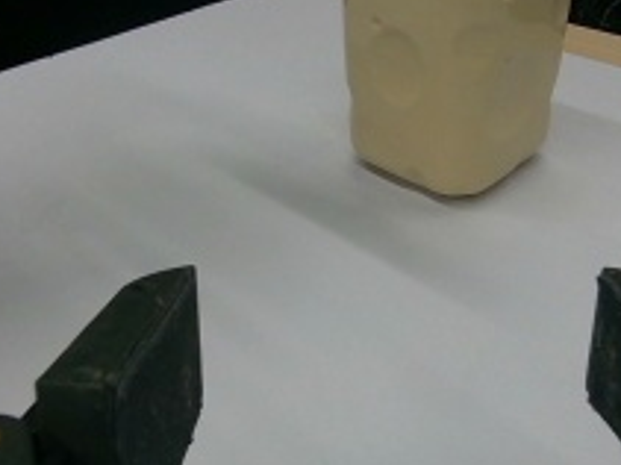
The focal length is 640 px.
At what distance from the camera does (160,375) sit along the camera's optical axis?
7.9 centimetres

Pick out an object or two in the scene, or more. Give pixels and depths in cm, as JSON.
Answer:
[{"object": "cup", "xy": [457, 42], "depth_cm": 24.9}]

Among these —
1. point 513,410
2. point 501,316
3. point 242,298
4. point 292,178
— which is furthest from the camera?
point 292,178

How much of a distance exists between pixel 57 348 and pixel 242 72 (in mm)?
259

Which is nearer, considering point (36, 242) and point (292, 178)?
point (36, 242)

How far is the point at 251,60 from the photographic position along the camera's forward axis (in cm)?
46.3

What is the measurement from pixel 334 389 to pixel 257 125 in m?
0.206

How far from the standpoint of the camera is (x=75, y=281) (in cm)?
27.8

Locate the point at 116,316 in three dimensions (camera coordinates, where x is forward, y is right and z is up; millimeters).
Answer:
(83, -25, -11)

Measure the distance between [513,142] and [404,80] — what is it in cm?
6.1

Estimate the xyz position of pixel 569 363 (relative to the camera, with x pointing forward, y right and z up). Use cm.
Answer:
(21.7, 9.0, -4.6)

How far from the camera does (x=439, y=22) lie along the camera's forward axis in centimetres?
24.9

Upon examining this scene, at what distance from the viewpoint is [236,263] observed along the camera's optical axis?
0.278 meters

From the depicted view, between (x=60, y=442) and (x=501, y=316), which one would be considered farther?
(x=501, y=316)

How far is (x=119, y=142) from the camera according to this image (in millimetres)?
377

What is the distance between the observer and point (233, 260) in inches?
11.05

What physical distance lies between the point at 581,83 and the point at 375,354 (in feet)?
0.847

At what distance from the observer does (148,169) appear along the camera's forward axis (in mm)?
350
